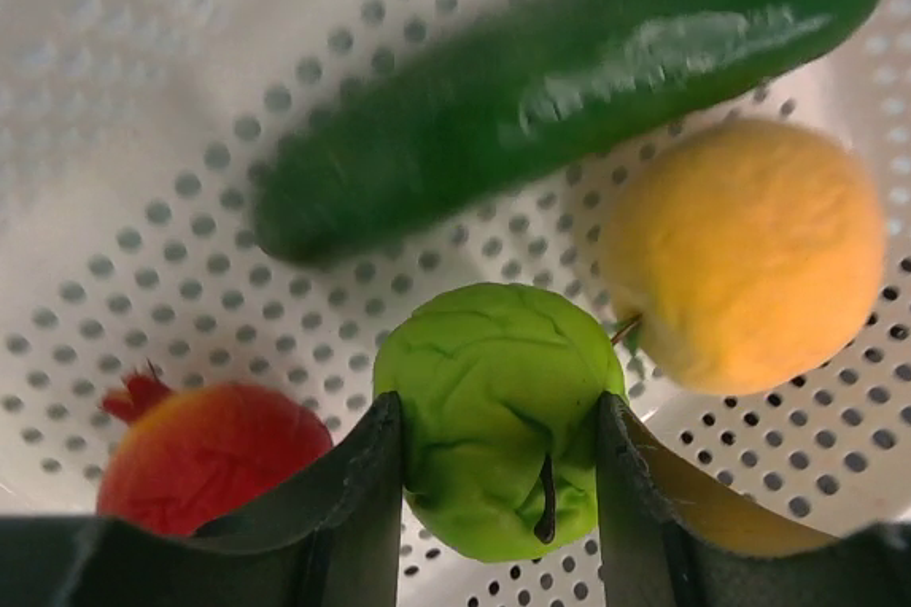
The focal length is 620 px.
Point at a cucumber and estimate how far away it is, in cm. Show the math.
Pixel: (557, 85)
Endpoints: (529, 2), (592, 152)
Span in pixels = √((592 - 529)² + (152 - 2)²) = 163 px
Real span ≈ 3.9 cm
Distance = focal length × real span / span in pixels = 620 × 3.9 / 163 = 14.8 cm
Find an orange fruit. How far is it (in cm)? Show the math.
Pixel: (748, 251)
Endpoints: (690, 136), (805, 372)
Span in pixels = √((805 - 690)² + (372 - 136)²) = 263 px
Real span ≈ 7.2 cm
Distance = focal length × real span / span in pixels = 620 × 7.2 / 263 = 17.0 cm
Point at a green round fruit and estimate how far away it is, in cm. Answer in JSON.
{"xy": [501, 410], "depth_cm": 12.2}
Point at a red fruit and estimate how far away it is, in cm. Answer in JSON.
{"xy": [207, 450], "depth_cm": 15.8}
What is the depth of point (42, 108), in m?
0.160
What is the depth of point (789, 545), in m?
0.064
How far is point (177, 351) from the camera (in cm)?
19.2
